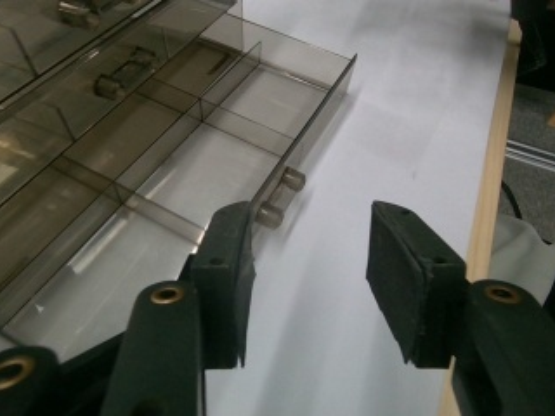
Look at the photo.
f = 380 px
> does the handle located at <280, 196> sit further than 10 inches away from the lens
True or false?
false
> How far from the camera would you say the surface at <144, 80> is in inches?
7.4
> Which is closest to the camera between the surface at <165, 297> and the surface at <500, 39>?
surface at <165, 297>
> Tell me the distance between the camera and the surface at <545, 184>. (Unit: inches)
46.6
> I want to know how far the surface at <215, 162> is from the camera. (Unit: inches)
8.4
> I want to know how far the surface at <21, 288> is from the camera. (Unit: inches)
6.4
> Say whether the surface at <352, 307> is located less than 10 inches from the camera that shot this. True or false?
true
